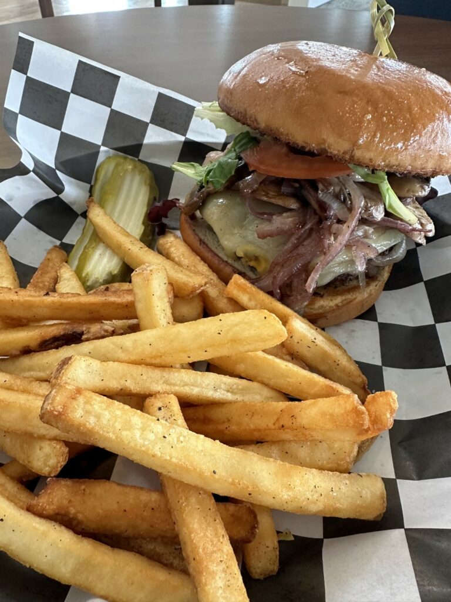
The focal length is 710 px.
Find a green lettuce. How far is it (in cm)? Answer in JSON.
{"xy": [218, 166], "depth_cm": 33.4}
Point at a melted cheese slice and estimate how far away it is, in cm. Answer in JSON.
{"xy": [267, 250], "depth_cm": 31.9}
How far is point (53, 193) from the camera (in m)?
0.38
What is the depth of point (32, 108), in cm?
39.2
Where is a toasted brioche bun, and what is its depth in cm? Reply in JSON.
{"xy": [320, 301], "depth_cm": 32.2}
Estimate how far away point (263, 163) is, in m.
0.32
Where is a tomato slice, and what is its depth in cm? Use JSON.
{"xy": [290, 161], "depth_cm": 30.8}
